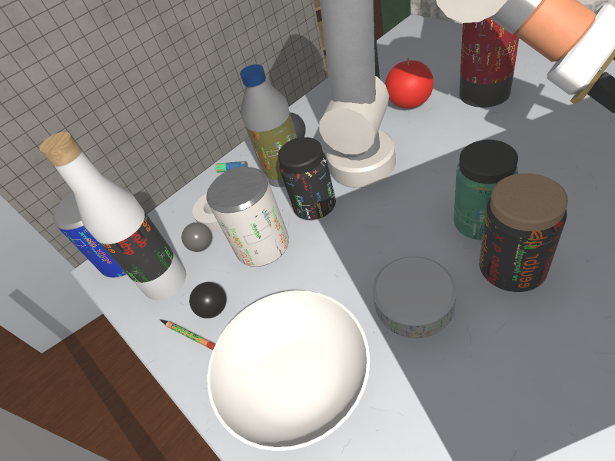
Distance of the bowl near (x=288, y=370) from the lens?
(A) 135.9 cm (B) 46.3 cm (C) 79.3 cm
B
How far away from the viewer does the bottle near (x=265, y=121) sit?
(A) 26.1 cm (B) 56.9 cm (C) 124.3 cm
B
whats closer to the camera the jar near (x=480, y=182) or the spot at pixel (x=487, y=44)
(A) the spot at pixel (x=487, y=44) (B) the jar near (x=480, y=182)
B
Can you tell me whether the spot at pixel (x=207, y=129) or the battery near (x=229, y=165) is closer to the camera?
(A) the spot at pixel (x=207, y=129) (B) the battery near (x=229, y=165)
B
Distance from camera to the spot at pixel (x=535, y=229): does it exceed 20 cm?
(A) Yes (B) No
A
